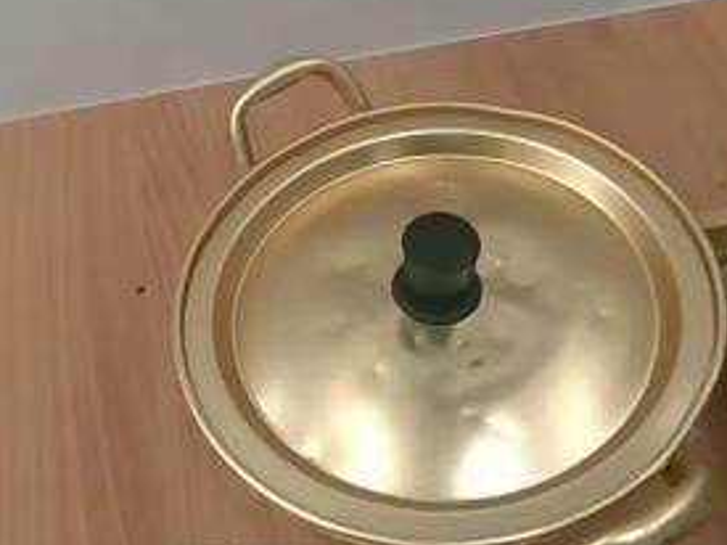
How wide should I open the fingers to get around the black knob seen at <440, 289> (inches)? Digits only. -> 0.8
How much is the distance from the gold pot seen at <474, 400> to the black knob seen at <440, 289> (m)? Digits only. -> 0.034
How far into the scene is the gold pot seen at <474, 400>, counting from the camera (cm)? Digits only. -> 29.9
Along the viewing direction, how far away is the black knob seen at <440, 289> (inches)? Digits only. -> 11.9
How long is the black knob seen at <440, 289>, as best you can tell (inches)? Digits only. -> 1.3
